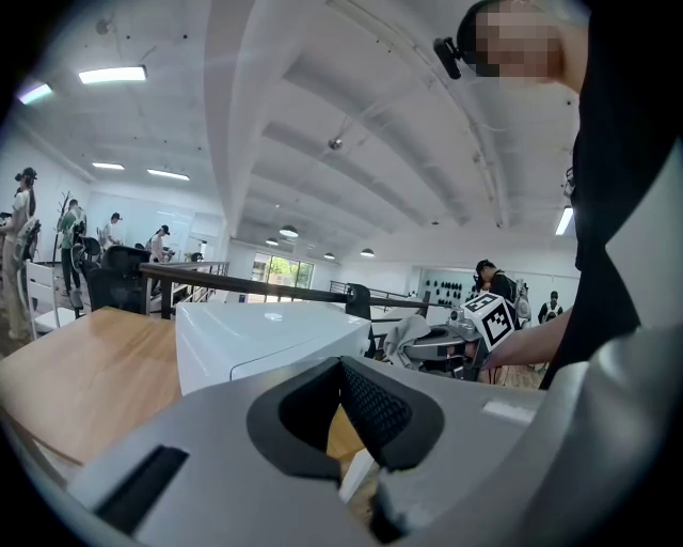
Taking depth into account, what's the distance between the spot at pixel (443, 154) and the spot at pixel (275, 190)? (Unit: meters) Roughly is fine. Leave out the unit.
4.5
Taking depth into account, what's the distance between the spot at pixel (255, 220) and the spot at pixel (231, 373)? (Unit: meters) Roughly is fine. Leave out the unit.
6.6
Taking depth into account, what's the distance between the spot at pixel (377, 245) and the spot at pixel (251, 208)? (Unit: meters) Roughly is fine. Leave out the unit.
4.9
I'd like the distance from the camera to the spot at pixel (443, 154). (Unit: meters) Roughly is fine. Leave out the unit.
2.4
